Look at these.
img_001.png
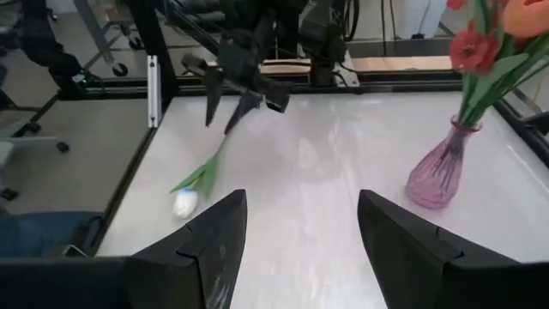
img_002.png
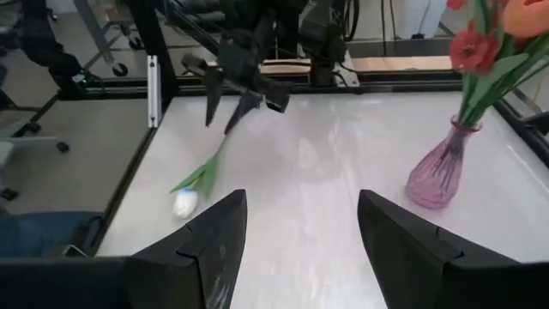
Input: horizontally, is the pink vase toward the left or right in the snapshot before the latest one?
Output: right
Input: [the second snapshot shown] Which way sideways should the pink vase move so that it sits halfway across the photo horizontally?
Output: left
